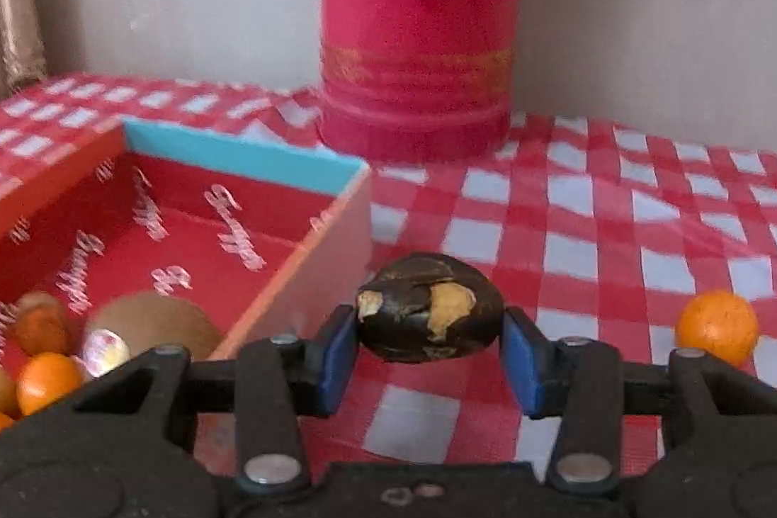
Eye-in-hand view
- Would a robot that believes the dark brown broken fruit seen at <426, 308> is further left than the small orange fruit seen at <717, 321> in this view be mistaken?
A. yes
B. no
- B. no
- Suppose the picture is rotated 270 degrees clockwise. Is the small orange fruit seen at <717, 321> then in the bottom or top half?
A. bottom
B. top
- B. top
- Moving at the same steady speed straight from the camera, which could the gripper reach last, the small orange fruit seen at <717, 321> or the dark brown broken fruit seen at <426, 308>?
A. the small orange fruit
B. the dark brown broken fruit
- A. the small orange fruit
